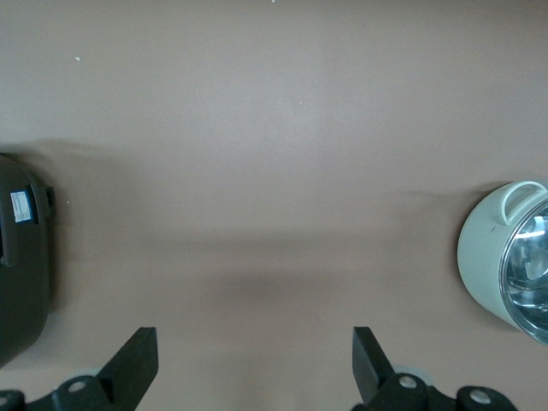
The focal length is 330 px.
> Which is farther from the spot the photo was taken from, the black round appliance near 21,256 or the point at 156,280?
Looks like the point at 156,280.
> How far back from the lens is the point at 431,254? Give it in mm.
About 603 millimetres.
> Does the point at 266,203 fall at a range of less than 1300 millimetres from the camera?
yes
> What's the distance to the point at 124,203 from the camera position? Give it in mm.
Around 590 millimetres.
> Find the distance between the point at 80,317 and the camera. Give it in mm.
It's 619 millimetres away.
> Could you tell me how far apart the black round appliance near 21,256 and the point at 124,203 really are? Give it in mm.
Close to 168 millimetres.
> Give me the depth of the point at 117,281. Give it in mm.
It's roughly 609 millimetres from the lens.
